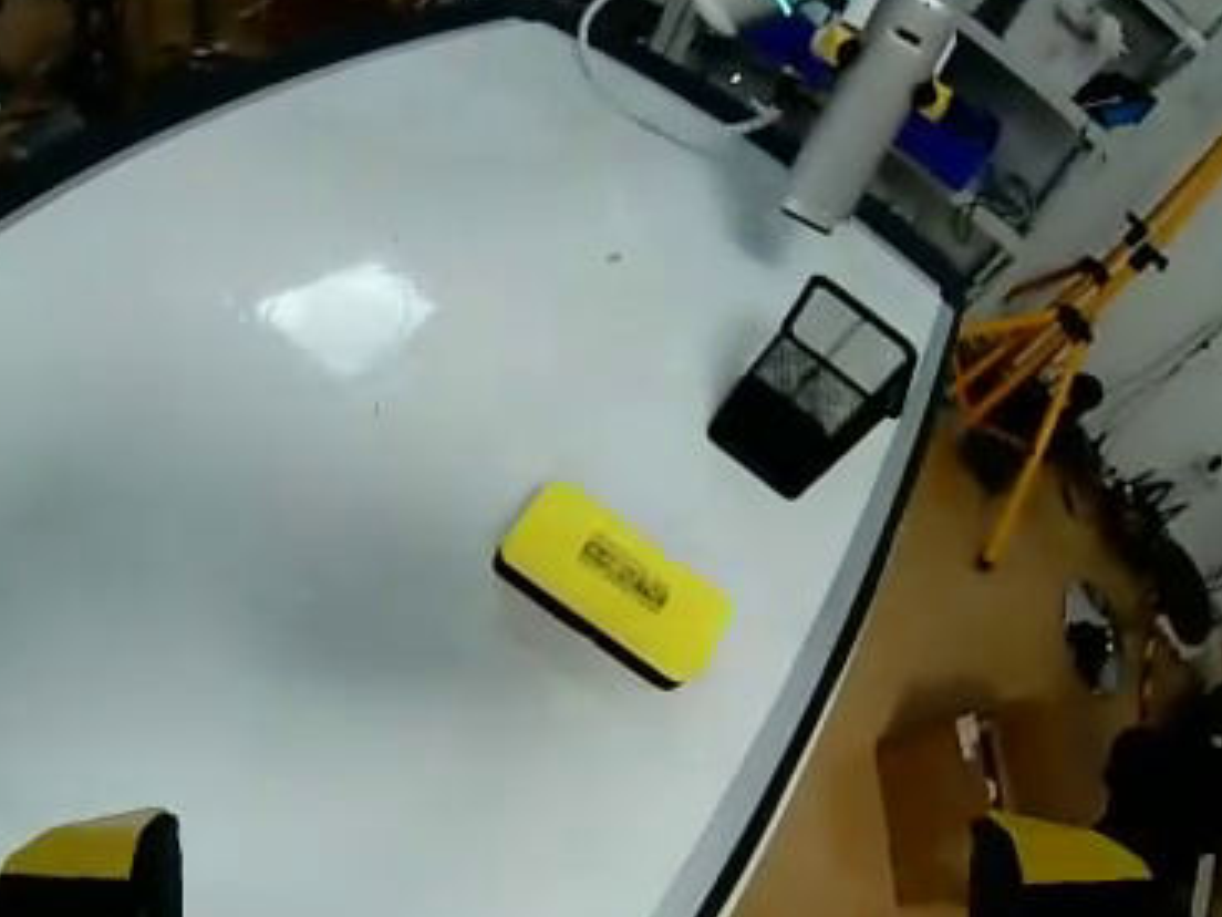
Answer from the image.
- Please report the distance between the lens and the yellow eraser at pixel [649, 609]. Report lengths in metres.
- Approx. 0.317m.
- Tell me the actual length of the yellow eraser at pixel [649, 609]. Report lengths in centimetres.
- Approx. 10.7cm.
